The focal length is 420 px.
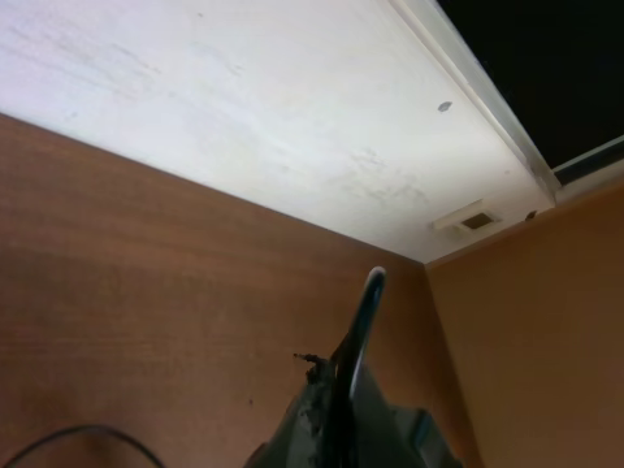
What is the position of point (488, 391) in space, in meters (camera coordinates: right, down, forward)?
(0.417, 0.374, 0.960)

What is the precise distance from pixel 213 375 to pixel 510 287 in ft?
2.490

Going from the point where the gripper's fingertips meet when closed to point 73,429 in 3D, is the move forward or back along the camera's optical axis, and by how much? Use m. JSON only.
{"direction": "forward", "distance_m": 0.295}

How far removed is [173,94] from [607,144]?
83.2 cm

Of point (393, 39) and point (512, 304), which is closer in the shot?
point (393, 39)

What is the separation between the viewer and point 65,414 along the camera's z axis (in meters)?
0.391

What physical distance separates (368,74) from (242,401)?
1.391 ft

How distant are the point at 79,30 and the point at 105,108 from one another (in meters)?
0.100

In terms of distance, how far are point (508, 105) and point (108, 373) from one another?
666 millimetres

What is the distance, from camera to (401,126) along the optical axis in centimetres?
58.9

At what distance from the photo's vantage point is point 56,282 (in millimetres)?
431

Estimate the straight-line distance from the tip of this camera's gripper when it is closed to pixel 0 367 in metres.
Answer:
0.392

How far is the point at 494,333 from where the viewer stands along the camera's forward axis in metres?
0.983

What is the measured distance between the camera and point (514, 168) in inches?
29.52

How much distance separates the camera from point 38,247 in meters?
0.433

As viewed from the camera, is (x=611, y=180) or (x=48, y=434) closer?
(x=48, y=434)

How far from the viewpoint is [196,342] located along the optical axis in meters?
0.519

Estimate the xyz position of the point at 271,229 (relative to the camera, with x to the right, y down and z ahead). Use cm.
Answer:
(-6.6, -0.8, 71.2)

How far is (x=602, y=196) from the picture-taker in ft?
2.892

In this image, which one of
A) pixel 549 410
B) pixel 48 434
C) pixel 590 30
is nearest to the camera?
pixel 48 434

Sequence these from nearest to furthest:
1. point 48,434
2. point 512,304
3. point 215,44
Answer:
point 48,434, point 215,44, point 512,304

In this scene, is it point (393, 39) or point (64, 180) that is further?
point (64, 180)

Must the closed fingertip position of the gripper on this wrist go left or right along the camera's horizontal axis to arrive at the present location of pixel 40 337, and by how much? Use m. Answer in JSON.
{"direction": "left", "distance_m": 0.252}

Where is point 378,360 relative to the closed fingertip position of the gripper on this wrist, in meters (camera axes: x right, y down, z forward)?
(0.120, 0.205, 0.693)

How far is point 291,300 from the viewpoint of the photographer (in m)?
0.675

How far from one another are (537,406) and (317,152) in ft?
2.432

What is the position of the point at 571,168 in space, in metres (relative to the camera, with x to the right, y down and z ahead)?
(0.577, -0.146, 0.886)
